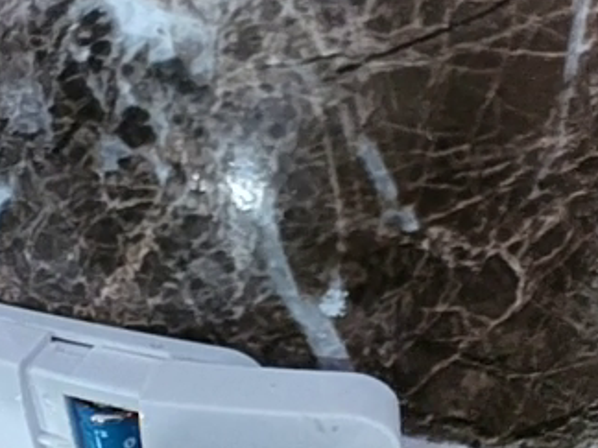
Q1. depth from camera for the surface at [179, 8]
A1. Depth: 2.9 inches.

Q2. How far away from the viewer does the surface at [268, 426] sit?
A2. Looks like 3.2 inches.

Q3. I'd like the distance from the camera to the surface at [534, 266].
A3. I'd say 3.1 inches.

Q4. How far from the surface at [534, 266] is the surface at [495, 412]?
A4. They're about 1.0 inches apart.

Q5. Is the surface at [582, 91] more in the foreground than the surface at [495, 412]? Yes or no?
A5. Yes

Q6. distance from camera to the surface at [373, 52]?
A6. I'd estimate 2.9 inches.

Q7. Camera distance of the surface at [146, 43]?
A7. The camera is 3.1 inches from the surface at [146, 43].

